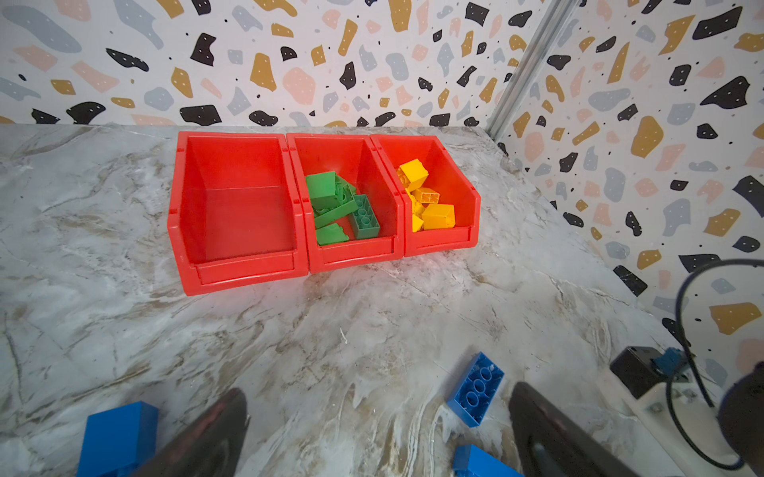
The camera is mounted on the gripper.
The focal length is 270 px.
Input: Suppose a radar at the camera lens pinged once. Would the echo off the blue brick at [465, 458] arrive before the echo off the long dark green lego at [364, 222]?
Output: yes
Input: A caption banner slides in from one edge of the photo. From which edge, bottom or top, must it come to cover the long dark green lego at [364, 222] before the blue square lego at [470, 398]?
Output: top
